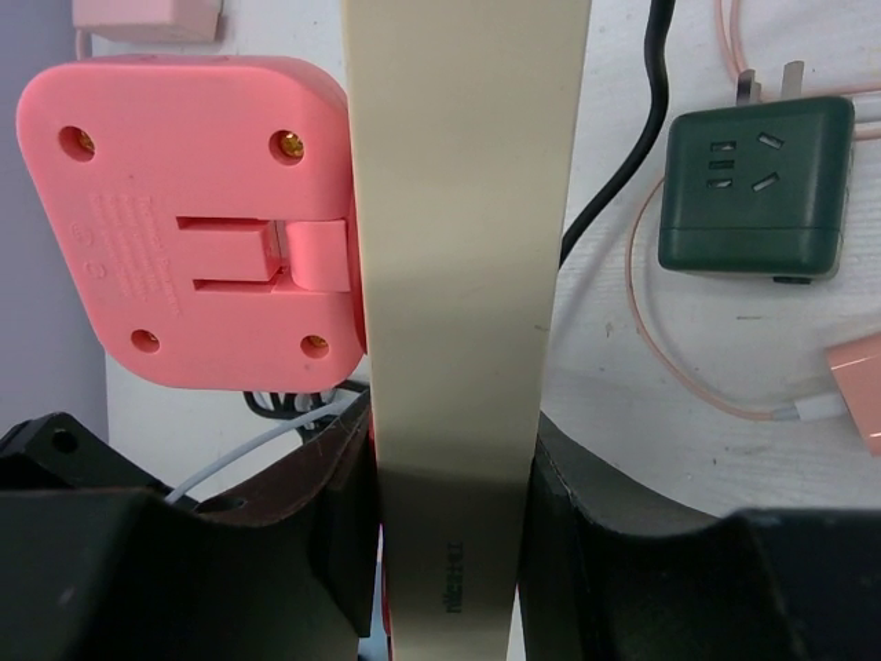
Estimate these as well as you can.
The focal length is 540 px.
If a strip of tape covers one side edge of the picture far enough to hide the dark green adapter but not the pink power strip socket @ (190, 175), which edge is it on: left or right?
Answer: Right
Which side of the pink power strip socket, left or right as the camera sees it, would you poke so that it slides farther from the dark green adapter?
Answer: Right
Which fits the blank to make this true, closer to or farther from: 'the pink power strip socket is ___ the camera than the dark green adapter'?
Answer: Closer to
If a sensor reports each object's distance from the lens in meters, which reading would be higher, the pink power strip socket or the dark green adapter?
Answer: The dark green adapter
